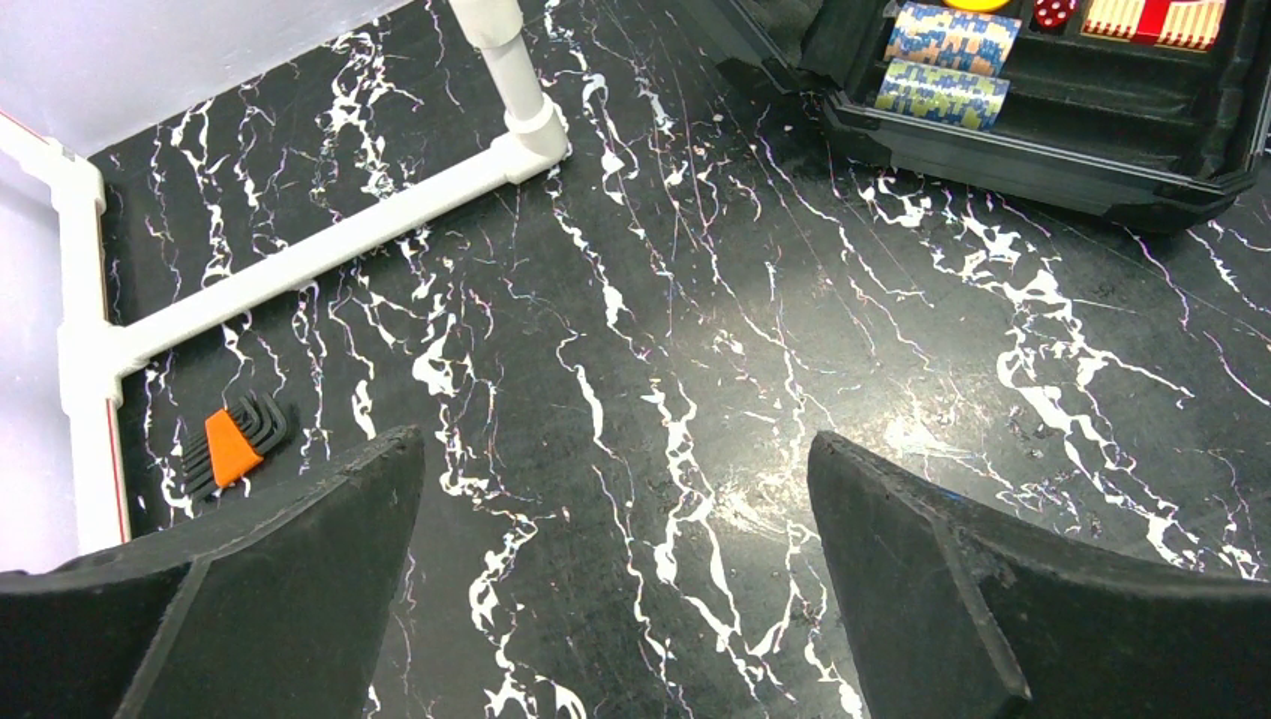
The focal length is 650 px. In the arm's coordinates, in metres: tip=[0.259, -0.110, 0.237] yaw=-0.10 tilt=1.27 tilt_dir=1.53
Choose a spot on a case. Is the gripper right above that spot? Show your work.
Case: at (1123, 141)
Spot straight below the gripper: (696, 551)
Error right in the image: about 0.254 m
Error up in the image: about 0.215 m
Image right, in the arm's axes = (cos(yaw), sin(yaw)) = (cos(-0.10), sin(-0.10)) = (0.995, -0.100)
Image up, in the arm's axes = (-sin(yaw), cos(yaw)) = (0.100, 0.995)
Move = error right * image right + error up * image up = 0.254 * (0.995, -0.100) + 0.215 * (0.100, 0.995) = (0.274, 0.189) m
New position = tip + move = (0.259, -0.110) + (0.274, 0.189) = (0.533, 0.079) m
Distance to move = sqrt(0.274^2 + 0.189^2) = 0.333 m
Lined up (within 0.02 m)? 0.333 >= 0.02, so no
